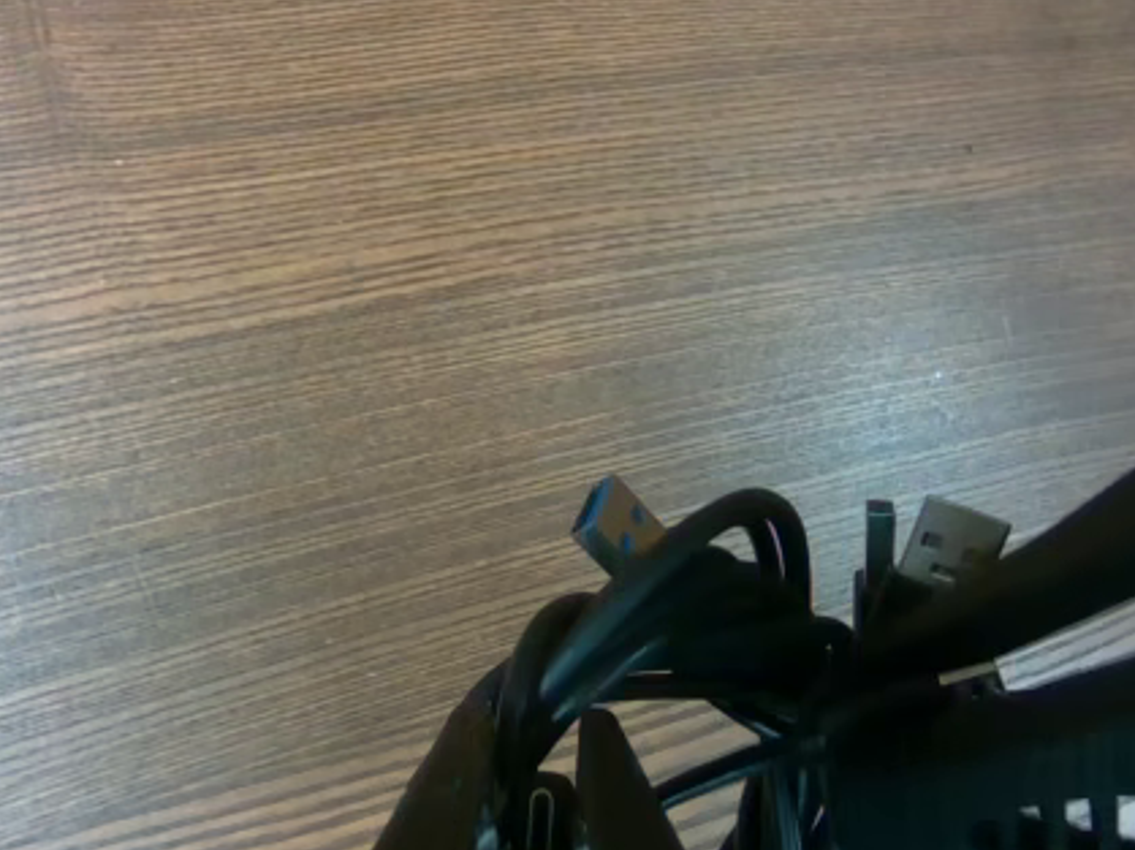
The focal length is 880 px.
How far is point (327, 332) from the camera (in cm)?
24.6
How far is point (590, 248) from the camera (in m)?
0.269
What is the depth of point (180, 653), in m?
0.231
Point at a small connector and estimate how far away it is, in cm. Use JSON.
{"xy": [620, 530], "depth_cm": 12.0}
